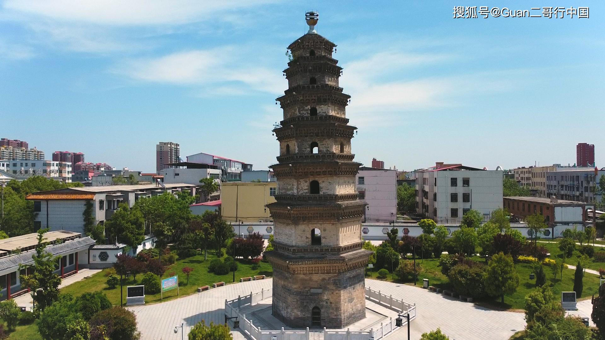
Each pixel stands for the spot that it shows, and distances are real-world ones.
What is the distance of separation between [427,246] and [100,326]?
35.1m

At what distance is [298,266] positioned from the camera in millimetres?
23938

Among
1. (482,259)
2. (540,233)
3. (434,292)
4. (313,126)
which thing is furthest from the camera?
(540,233)

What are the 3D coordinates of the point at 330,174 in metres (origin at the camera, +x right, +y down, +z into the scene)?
(1.76, 0.27, 24.62)

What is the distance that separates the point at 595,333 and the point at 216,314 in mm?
24220

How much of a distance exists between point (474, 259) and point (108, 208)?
45098 millimetres

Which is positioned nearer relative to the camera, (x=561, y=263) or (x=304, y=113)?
(x=304, y=113)

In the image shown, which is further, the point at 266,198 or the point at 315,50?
the point at 266,198

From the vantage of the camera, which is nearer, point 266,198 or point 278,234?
point 278,234

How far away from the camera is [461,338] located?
24.1 meters

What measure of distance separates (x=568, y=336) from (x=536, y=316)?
3988 millimetres

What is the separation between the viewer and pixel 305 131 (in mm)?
24984

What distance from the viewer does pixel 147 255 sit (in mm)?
42219

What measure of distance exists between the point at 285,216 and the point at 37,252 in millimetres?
18627

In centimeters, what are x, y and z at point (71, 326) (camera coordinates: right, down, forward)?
(-1248, 845, 2081)

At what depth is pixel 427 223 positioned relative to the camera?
50.0 meters

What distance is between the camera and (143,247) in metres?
47.8

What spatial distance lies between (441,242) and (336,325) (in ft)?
87.0

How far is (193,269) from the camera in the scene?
41.0 meters

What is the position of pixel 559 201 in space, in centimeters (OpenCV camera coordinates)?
(3951, 492, 5941)

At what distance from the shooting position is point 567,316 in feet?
78.5

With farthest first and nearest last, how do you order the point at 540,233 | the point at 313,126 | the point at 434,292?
the point at 540,233 → the point at 434,292 → the point at 313,126

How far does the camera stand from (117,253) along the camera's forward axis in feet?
139
